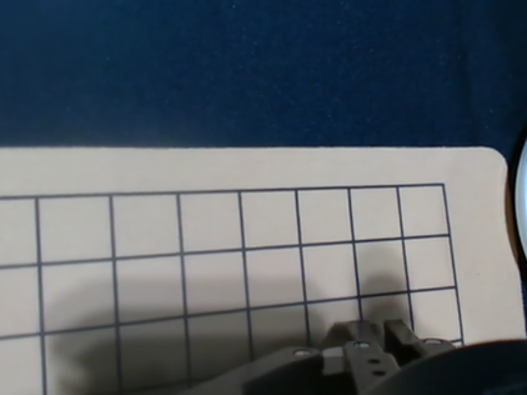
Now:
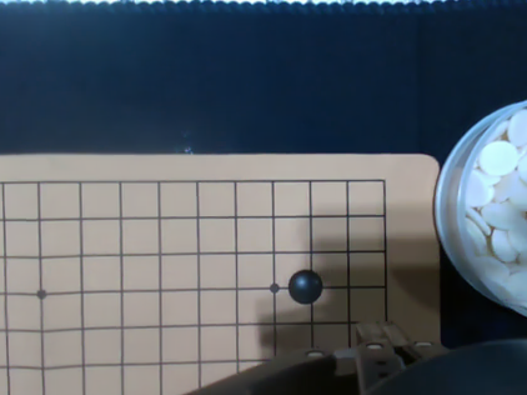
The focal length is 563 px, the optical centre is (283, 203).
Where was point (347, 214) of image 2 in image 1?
[402, 235]
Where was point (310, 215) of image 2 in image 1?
[353, 240]
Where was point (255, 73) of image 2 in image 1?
[257, 25]
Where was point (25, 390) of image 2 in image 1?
out of view
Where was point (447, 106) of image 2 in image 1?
[503, 86]
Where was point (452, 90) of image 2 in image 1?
[506, 66]
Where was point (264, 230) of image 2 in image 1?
[288, 268]
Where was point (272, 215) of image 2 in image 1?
[299, 243]
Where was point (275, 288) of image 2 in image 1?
hidden
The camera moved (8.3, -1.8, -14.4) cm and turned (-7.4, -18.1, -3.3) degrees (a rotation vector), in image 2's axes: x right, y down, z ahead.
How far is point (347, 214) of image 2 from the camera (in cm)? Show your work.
Same point in image 1: (402, 235)
Lens distortion: small
Corrected for the turn = (402, 235) rotated by (7.4, 18.1, 3.3) degrees = (608, 174)
Parallax in x = 608 − 347 = 261 px
Pixels from centre = 608 − 283 = 325 px
Depth = (focal length × move right − pixels from centre × move ahead) ÷ parallax = (563 × 8.3 − 325 × (-14.4)) ÷ 261 = (4672.9 − (-4680)) ÷ 261 = 9352.9 ÷ 261 = 35.8 cm
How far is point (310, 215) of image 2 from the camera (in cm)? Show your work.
Same point in image 1: (353, 240)
Lens distortion: small
Corrected for the turn = (353, 240) rotated by (7.4, 18.1, 3.3) degrees = (547, 176)
Parallax in x = 547 − 310 = 237 px
Pixels from centre = 547 − 283 = 264 px
Depth = (focal length × move right − pixels from centre × move ahead) ÷ parallax = (563 × 8.3 − 264 × (-14.4)) ÷ 237 = (4672.9 − (-3801.6)) ÷ 237 = 8474.5 ÷ 237 = 35.8 cm
